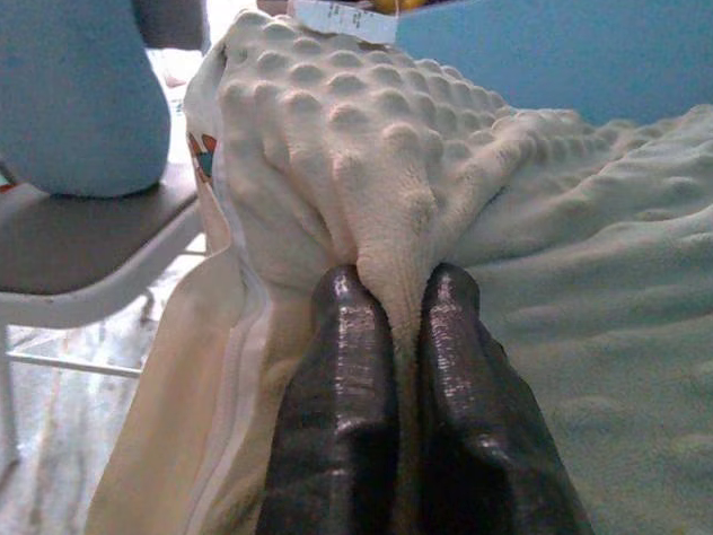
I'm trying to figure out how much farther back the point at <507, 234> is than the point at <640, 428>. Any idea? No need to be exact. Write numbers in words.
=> Three centimetres
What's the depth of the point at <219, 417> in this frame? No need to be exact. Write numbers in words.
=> Nine centimetres
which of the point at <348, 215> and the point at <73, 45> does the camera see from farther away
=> The point at <73, 45>
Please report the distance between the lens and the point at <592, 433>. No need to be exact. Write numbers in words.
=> Eight centimetres
